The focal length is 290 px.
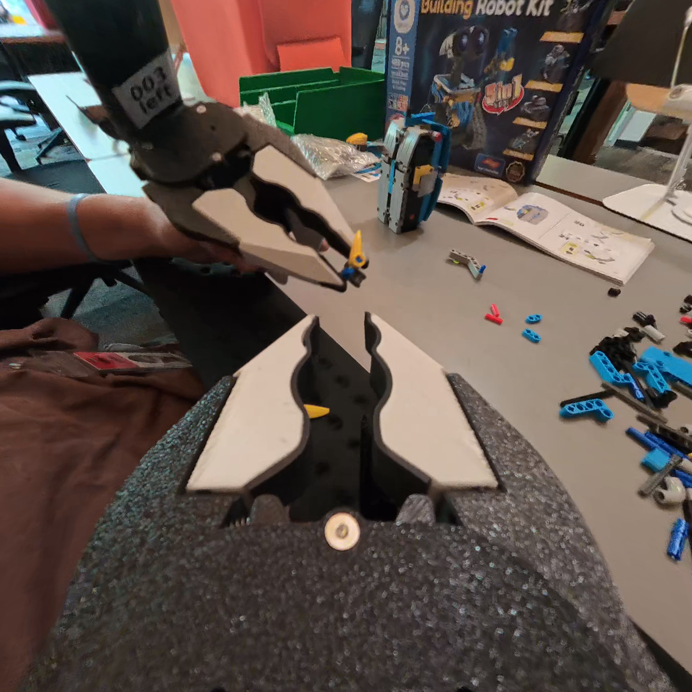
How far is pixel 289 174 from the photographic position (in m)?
0.180

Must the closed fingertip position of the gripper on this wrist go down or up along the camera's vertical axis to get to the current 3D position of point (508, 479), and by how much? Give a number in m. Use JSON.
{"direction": "down", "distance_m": 0.045}

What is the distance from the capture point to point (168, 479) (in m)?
0.064

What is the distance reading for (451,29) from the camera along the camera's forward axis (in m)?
0.443

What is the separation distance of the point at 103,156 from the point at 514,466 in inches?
31.97

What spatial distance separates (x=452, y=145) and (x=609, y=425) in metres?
0.540

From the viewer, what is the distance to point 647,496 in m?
0.181

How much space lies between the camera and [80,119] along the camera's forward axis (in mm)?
733

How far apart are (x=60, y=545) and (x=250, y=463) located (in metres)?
0.186

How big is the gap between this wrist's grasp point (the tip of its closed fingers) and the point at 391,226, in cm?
28.6

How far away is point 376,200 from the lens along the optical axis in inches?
17.91

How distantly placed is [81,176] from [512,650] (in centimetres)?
152.6

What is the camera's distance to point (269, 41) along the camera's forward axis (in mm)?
606

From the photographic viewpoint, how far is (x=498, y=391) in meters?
0.231

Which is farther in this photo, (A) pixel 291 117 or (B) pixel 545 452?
(A) pixel 291 117

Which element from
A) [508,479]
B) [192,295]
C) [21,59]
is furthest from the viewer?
[21,59]

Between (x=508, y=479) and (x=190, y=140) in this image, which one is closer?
(x=508, y=479)

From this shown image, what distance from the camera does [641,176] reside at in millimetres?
2277

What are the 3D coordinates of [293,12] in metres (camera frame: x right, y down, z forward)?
(-0.110, -0.693, 0.604)

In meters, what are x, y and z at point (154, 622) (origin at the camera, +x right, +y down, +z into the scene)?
(-0.027, 0.040, 0.042)

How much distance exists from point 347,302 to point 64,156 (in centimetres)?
286.2

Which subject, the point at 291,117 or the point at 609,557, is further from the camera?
the point at 291,117

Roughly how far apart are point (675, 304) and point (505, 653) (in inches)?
16.53

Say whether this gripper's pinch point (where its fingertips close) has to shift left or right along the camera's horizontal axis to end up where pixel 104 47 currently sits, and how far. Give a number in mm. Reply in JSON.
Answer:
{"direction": "left", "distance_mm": 111}

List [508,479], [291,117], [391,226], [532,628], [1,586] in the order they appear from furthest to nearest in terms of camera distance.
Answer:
[291,117] → [391,226] → [1,586] → [508,479] → [532,628]

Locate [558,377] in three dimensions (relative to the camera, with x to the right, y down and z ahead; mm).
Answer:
(175, 26, 240)

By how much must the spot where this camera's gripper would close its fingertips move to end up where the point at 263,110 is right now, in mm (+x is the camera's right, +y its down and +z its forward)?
(-155, -431, 399)
